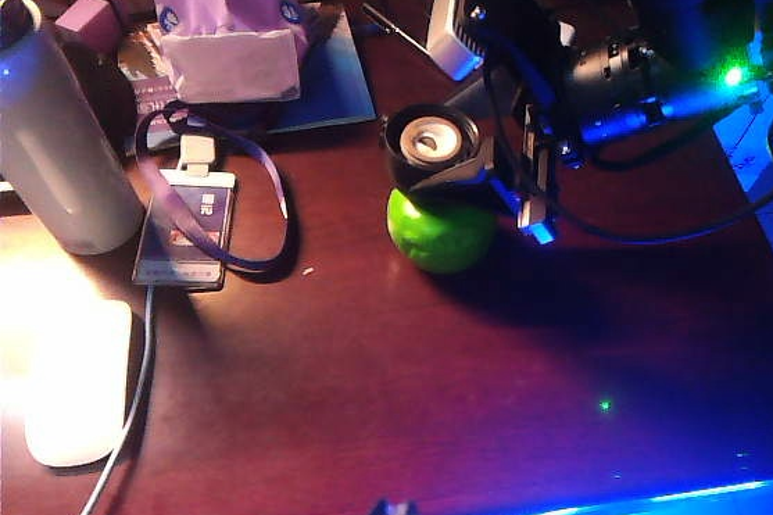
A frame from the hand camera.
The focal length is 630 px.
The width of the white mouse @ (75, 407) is 6.4 centimeters.
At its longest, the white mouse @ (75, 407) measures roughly 10.8 centimeters.
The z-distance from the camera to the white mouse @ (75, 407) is 39.8 centimeters.
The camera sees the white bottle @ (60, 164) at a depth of 39.2 centimeters.
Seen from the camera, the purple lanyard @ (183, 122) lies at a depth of 52.2 centimeters.
